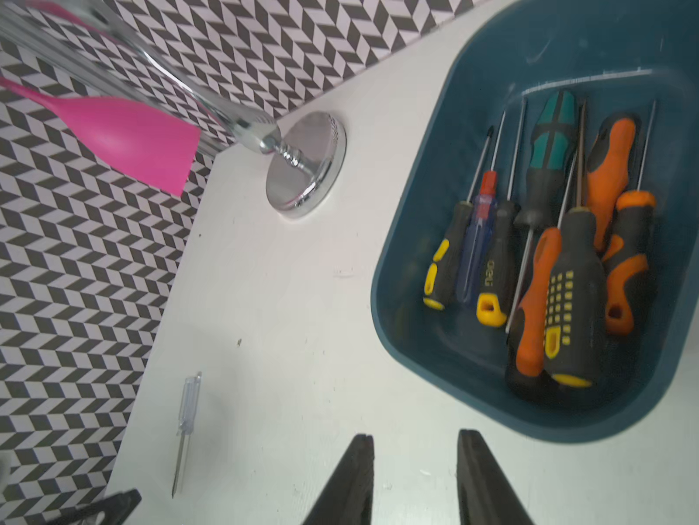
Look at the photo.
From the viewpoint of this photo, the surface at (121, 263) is 64.2 centimetres away.
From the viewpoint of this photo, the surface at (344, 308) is 30.7 centimetres away.
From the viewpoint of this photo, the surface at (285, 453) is 29.9 centimetres away.
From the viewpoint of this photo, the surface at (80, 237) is 60.5 centimetres away.
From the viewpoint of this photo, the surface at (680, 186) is 14.7 centimetres away.
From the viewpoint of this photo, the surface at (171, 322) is 59.6 centimetres away.
